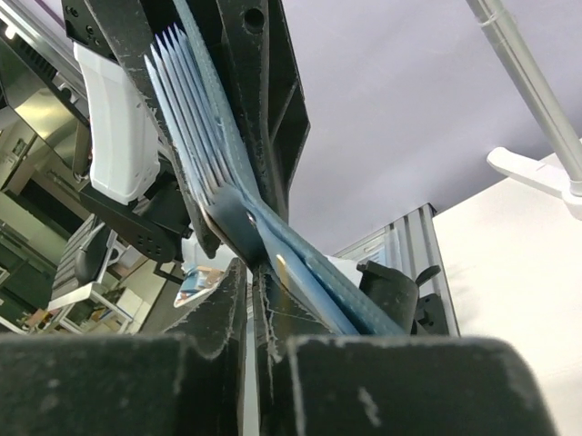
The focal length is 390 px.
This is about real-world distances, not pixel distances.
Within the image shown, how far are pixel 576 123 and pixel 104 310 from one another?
4841 millimetres

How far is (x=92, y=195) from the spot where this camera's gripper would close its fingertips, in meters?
0.323

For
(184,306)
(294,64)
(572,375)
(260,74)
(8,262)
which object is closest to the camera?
(260,74)

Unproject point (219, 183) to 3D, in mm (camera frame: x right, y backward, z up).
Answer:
(-24, -131, 11)

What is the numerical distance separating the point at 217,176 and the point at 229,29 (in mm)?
56

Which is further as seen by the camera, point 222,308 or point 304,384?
point 222,308

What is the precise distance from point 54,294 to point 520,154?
35.11 inches

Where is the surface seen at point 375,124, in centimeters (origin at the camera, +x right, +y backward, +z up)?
(13.3, -64.6, 14.9)

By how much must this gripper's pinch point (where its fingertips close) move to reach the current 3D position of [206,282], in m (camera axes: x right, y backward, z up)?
(-0.185, -0.771, -0.135)

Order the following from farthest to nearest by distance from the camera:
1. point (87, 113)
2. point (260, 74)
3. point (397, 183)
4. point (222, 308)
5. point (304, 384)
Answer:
1. point (397, 183)
2. point (87, 113)
3. point (260, 74)
4. point (222, 308)
5. point (304, 384)

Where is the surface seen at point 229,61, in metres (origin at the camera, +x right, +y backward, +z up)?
(-0.023, -0.145, 0.058)

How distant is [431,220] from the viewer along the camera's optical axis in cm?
67.5

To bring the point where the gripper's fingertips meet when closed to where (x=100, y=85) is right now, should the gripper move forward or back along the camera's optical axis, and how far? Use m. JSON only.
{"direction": "forward", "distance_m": 0.152}

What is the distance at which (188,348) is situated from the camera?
0.120ft

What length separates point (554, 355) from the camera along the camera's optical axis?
0.399 metres

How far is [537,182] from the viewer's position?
54.6cm

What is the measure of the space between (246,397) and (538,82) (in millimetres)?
435

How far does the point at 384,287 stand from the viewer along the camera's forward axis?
41.8 centimetres

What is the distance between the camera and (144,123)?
1.107 ft

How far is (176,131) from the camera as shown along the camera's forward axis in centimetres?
13.6

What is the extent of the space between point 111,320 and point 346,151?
4.621 m

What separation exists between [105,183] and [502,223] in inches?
20.09

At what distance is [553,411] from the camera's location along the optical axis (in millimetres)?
367

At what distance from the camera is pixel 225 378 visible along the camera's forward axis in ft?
0.158

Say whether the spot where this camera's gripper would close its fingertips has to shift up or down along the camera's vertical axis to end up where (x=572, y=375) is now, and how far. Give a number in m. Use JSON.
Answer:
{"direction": "down", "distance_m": 0.125}

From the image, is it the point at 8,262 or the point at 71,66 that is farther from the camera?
the point at 8,262

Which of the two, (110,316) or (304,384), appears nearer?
(304,384)
